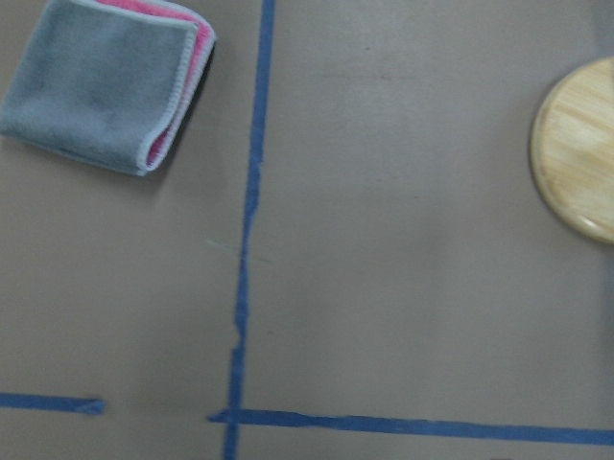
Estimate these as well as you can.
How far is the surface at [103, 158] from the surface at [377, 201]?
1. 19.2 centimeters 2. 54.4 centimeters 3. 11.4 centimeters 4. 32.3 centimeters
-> 1.
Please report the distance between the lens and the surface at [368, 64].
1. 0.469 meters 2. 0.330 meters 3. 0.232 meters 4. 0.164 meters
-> 2.
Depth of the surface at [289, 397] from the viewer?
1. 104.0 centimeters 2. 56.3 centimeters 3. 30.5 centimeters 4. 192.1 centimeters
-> 3.
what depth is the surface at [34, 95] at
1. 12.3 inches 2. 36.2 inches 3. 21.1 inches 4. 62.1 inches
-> 1.
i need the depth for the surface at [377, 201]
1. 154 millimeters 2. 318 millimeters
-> 2.
